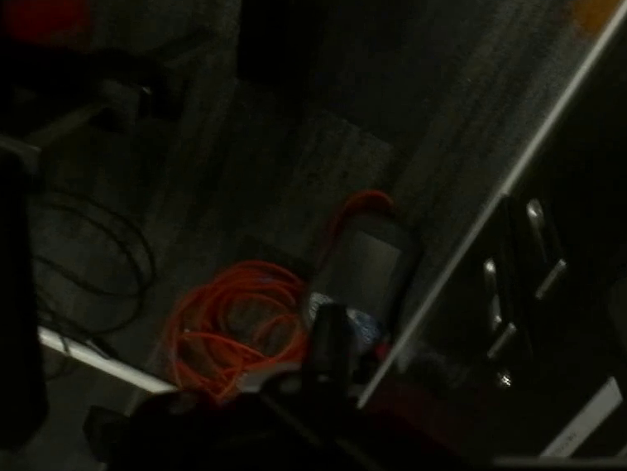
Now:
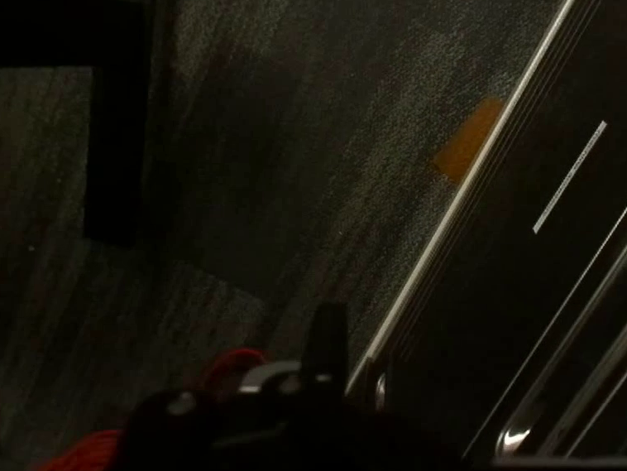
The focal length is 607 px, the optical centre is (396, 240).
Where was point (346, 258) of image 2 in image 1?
[472, 105]
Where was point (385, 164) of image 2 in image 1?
[518, 9]
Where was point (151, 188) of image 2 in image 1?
[292, 32]
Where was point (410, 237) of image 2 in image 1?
[536, 84]
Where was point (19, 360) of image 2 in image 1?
[171, 196]
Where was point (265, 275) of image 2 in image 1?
[394, 120]
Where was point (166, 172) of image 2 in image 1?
[307, 17]
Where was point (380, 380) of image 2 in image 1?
[529, 205]
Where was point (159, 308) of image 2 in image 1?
[296, 150]
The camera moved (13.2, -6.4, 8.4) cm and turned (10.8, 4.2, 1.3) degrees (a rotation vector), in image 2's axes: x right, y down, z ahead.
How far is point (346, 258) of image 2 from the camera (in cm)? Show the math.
In image 1: (472, 105)
Lens distortion: small
Without the rotation = (472, 105) rotated by (-10.8, -4.2, -1.3) degrees = (424, 221)
Shift in x = 424 - 346 = 78 px
Pixels from centre = 424 - 396 = 28 px
Depth = (focal length * move right - pixels from centre * move ahead) / shift = (607 * 13.2 - 28 * 8.4) / 78 = (8012.4 - 235.2) / 78 = 7777.2 / 78 = 99.7 cm
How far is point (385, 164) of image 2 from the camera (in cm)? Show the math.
In image 1: (518, 9)
Lens distortion: small
Without the rotation = (518, 9) rotated by (-10.8, -4.2, -1.3) degrees = (464, 132)
Shift in x = 464 - 385 = 79 px
Pixels from centre = 464 - 396 = 68 px
Depth = (focal length * move right - pixels from centre * move ahead) / shift = (607 * 13.2 - 68 * 8.4) / 79 = (8012.4 - 571.2) / 79 = 7441.2 / 79 = 94.2 cm
